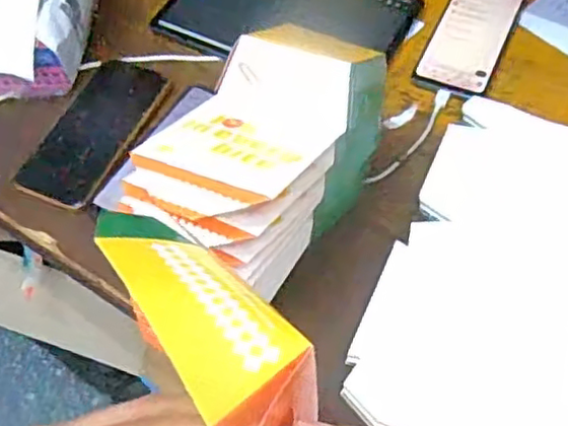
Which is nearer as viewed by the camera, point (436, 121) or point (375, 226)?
point (375, 226)

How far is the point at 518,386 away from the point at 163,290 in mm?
340

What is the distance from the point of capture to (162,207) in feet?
1.379

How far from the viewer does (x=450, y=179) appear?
1.962ft

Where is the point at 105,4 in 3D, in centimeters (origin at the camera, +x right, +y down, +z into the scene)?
(-19.5, -22.9, 73.8)

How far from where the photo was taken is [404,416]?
49.3 cm

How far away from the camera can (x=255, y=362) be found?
243mm

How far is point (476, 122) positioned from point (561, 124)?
79mm

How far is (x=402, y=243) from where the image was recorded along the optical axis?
22.14 inches

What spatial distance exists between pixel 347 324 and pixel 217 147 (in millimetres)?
176

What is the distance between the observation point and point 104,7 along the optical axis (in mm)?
737

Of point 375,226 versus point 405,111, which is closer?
point 375,226

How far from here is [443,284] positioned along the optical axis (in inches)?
21.67

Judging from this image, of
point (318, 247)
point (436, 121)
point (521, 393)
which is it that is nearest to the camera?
point (521, 393)

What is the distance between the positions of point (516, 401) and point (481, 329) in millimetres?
61

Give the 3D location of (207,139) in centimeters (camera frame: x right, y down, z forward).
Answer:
(-5.2, -5.1, 46.3)

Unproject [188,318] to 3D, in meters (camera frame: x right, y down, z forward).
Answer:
(-0.036, 0.040, 0.254)

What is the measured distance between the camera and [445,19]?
70.2cm

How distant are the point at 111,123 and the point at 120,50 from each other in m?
0.079

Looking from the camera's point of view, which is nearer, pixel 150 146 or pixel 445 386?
pixel 150 146

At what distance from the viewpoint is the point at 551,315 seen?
0.529 m

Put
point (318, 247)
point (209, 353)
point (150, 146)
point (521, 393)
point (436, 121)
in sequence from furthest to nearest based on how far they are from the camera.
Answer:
point (436, 121), point (318, 247), point (521, 393), point (150, 146), point (209, 353)
